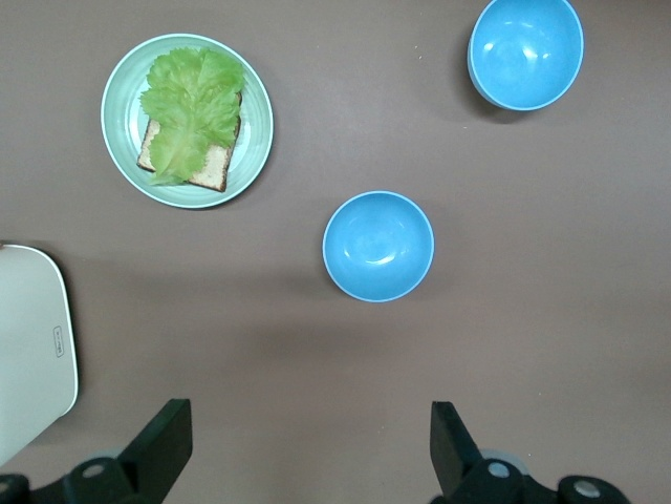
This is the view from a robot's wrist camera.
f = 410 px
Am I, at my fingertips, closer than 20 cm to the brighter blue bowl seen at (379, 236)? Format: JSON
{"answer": false}

